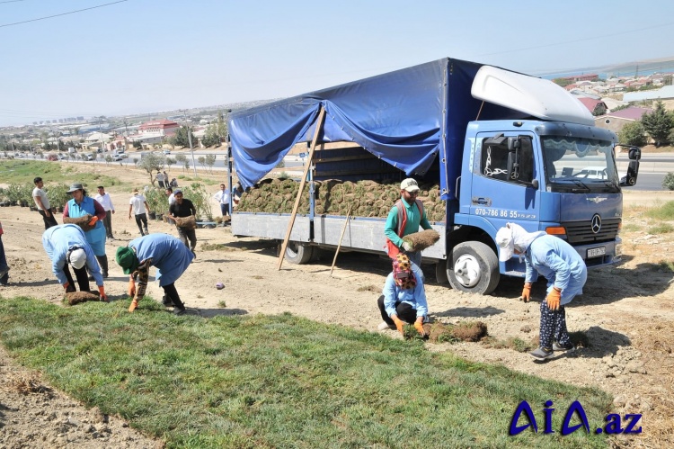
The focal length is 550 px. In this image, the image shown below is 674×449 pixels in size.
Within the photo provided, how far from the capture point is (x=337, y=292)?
9656 millimetres

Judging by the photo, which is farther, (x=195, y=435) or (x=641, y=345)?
(x=641, y=345)

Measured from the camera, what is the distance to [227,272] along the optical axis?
11469mm

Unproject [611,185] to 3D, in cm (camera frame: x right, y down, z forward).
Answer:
(443, -62, 896)

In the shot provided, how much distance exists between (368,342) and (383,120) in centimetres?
521

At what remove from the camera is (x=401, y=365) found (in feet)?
18.3

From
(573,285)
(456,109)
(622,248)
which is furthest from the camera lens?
(622,248)

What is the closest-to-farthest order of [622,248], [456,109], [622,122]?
[456,109], [622,248], [622,122]

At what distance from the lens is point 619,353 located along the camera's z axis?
6.05 meters

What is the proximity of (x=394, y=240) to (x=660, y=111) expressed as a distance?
51.6m

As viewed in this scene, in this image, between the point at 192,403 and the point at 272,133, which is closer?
the point at 192,403

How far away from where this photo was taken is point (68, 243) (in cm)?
796

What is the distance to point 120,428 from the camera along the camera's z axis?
4324 millimetres

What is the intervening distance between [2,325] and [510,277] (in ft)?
26.9

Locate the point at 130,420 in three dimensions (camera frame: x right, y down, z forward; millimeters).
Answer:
(-1640, 1558, 4414)

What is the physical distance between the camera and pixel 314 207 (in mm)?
11922

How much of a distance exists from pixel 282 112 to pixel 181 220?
11.1 feet

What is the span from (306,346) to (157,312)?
2.60 meters

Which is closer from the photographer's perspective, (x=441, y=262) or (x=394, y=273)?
(x=394, y=273)

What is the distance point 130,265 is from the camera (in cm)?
708

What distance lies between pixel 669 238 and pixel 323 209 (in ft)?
26.8

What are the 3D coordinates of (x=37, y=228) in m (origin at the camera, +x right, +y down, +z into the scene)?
(-10.59, 0.16, 19.61)

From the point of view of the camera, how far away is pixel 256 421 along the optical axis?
14.3 ft
